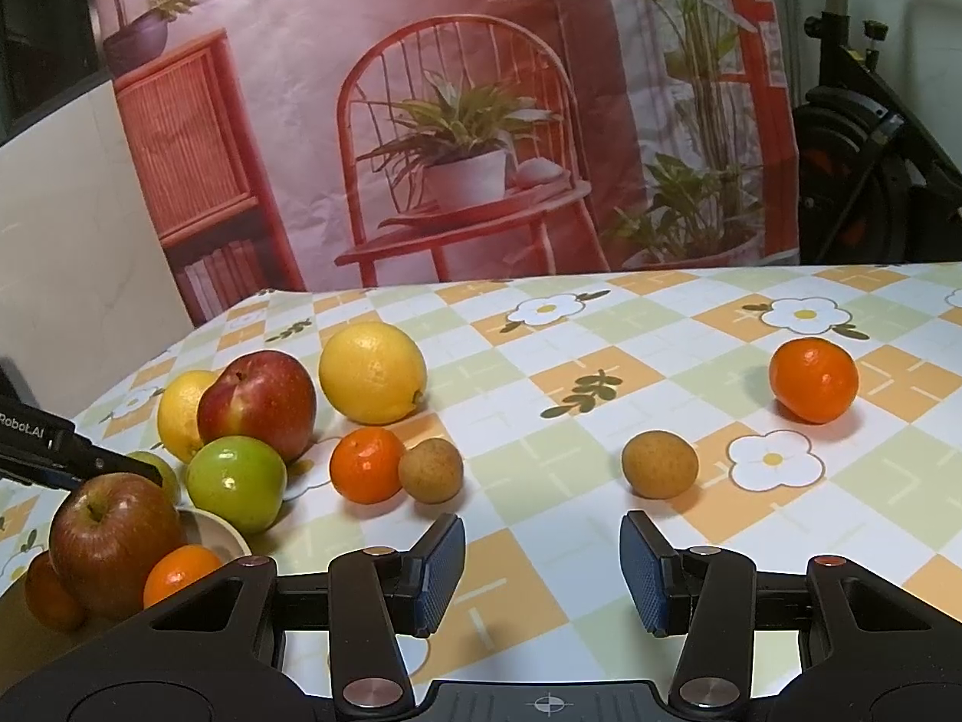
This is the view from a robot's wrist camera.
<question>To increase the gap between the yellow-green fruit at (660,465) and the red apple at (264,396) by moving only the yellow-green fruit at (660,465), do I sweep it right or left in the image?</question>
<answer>right</answer>
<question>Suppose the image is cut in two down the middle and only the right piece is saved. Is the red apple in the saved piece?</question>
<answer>no</answer>
